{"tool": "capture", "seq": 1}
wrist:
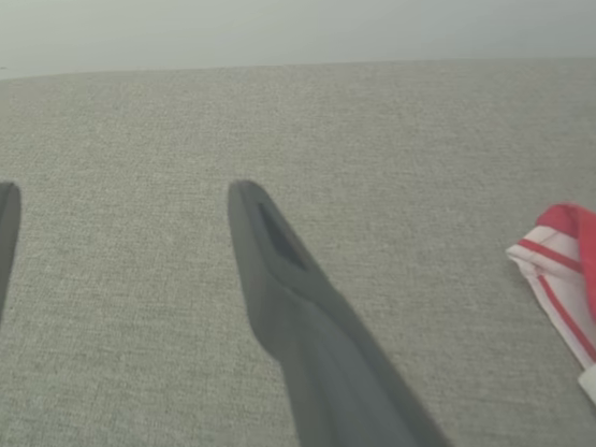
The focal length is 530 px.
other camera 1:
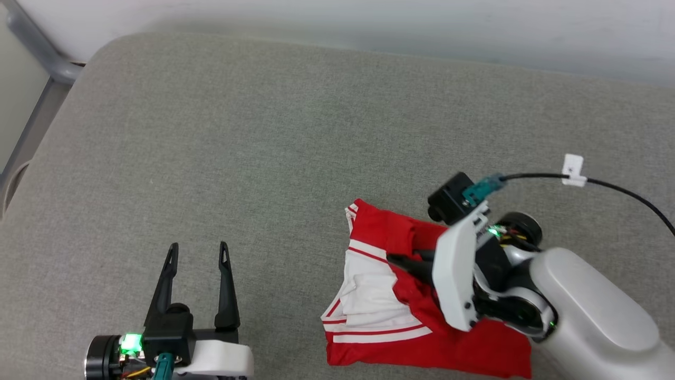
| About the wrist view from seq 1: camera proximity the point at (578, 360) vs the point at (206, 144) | point at (578, 360) |
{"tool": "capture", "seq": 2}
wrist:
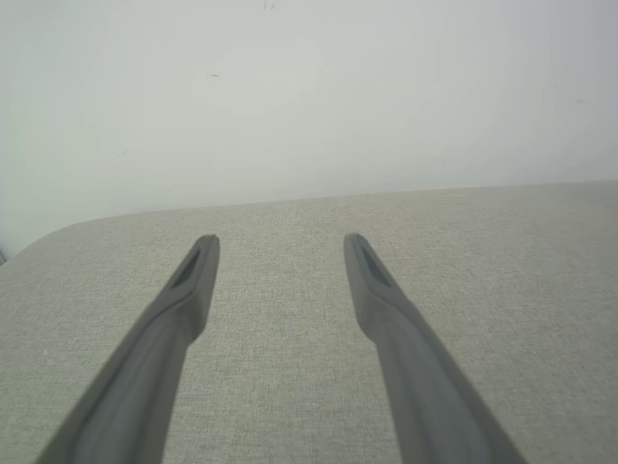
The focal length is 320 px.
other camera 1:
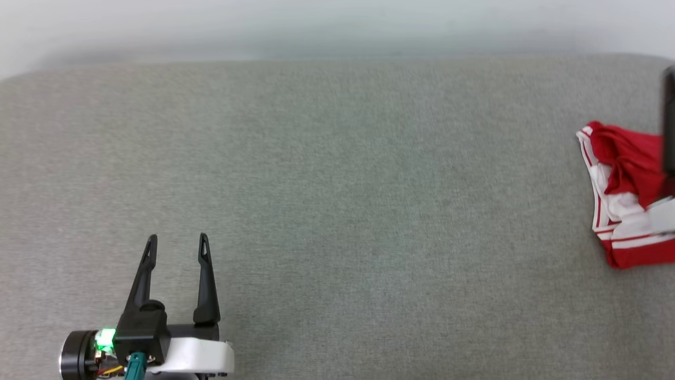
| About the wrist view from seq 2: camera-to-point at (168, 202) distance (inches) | 25.9 |
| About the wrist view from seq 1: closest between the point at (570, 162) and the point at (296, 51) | point at (570, 162) |
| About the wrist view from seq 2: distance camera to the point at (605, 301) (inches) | 9.4 |
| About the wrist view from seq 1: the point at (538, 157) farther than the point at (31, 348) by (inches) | 4.6 |
